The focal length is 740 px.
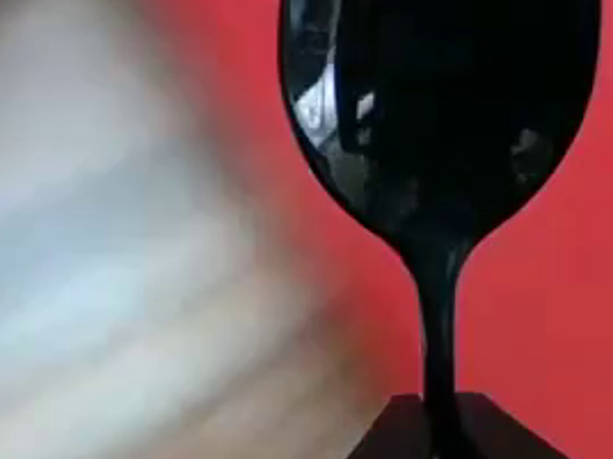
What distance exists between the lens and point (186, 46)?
0.682ft

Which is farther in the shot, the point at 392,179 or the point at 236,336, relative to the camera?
the point at 236,336

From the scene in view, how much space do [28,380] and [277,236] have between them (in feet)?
0.24

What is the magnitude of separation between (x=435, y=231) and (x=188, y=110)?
126 mm

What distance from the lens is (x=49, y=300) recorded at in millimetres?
190

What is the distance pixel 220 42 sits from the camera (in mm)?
203

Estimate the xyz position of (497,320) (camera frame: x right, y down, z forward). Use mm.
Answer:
(56, 27, 213)

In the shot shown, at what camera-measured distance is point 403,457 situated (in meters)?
0.08

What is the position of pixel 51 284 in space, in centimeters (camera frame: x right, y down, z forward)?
(-6.4, 1.4, 19.2)

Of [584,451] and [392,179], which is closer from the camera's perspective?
[392,179]

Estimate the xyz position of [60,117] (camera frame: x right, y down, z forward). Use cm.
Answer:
(-6.3, -2.8, 20.1)

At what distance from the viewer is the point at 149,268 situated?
0.648 ft

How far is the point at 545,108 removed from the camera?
9.7 cm

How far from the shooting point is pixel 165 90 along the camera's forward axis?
0.21 meters

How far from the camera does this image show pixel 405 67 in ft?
0.32

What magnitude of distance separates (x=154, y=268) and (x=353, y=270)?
2.08 inches

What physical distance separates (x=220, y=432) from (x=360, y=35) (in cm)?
12.4

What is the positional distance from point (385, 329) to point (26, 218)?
0.318ft

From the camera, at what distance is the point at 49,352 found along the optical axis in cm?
18.7

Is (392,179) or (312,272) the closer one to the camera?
(392,179)
